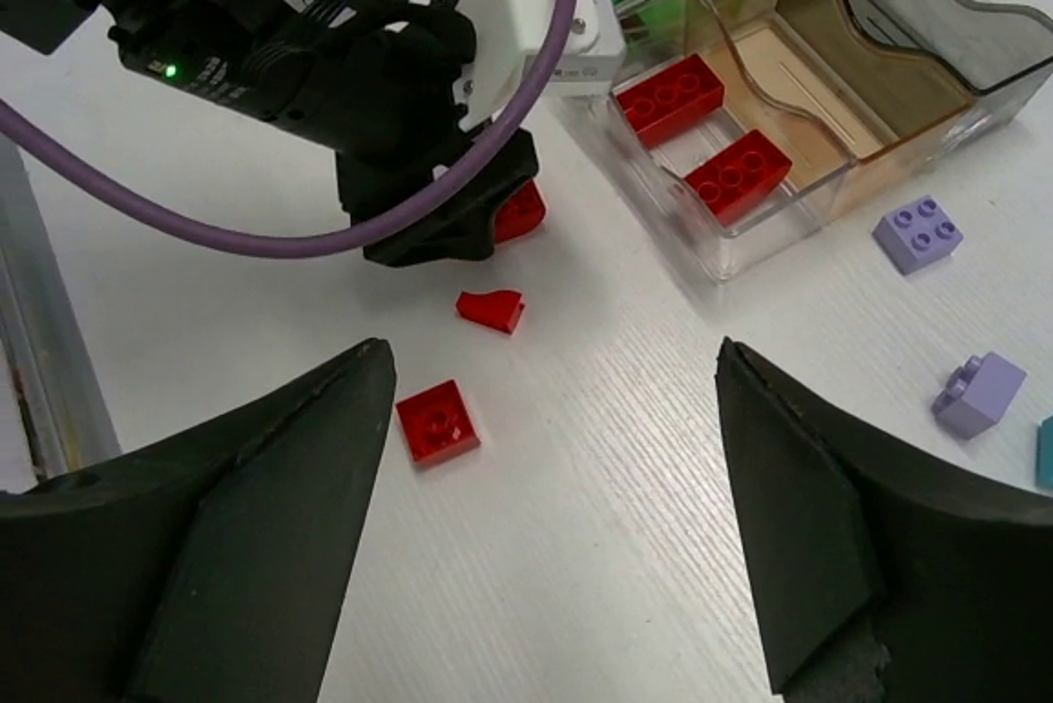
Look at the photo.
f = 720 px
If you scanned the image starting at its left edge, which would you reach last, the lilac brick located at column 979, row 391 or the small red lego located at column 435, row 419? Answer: the lilac brick
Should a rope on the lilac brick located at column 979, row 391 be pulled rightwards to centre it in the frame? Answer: no
